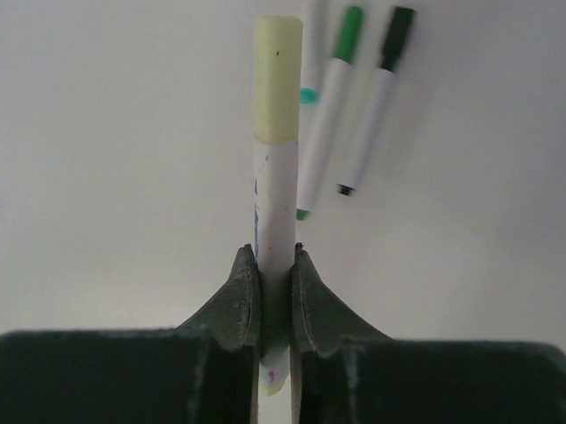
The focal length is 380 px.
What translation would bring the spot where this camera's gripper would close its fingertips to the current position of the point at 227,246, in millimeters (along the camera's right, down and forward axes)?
(-33, 4, 87)

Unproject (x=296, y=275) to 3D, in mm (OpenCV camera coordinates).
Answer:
(4, 18, 110)

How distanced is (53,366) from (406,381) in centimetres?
3.0

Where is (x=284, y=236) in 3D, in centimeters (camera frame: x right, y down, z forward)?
(0.0, 0.7, 11.2)

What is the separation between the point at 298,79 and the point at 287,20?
0.01 metres

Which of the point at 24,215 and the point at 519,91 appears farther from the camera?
the point at 24,215

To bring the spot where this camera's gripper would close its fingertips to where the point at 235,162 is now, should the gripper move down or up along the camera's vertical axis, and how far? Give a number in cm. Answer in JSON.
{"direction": "up", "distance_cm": 4.7}

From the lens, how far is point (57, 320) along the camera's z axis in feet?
0.89

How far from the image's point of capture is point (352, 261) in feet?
0.72

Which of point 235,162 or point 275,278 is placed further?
point 235,162

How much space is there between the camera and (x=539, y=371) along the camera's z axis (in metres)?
0.03

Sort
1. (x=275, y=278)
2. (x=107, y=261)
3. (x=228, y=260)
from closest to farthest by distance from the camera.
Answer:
(x=275, y=278)
(x=228, y=260)
(x=107, y=261)

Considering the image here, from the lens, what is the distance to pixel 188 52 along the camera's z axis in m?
0.24

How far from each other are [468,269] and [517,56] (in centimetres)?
11.4

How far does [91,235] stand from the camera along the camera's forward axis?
26.0 cm

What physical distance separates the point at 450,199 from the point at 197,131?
15.4cm

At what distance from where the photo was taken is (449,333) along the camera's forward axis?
20.8 centimetres

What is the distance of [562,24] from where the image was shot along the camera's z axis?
7.45 inches

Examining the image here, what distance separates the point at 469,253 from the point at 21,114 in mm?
308

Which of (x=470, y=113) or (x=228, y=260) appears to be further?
(x=228, y=260)

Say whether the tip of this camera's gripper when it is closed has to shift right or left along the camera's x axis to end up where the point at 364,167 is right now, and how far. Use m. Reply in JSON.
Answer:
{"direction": "right", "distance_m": 0.048}

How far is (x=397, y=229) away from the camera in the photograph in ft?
0.70

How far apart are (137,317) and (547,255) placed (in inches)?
9.70

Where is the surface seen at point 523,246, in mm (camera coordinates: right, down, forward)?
(126, 18, 198)

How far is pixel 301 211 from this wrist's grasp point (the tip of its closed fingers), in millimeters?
75

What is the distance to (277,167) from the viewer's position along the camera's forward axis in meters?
0.10

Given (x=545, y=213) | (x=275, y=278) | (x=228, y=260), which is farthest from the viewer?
(x=228, y=260)
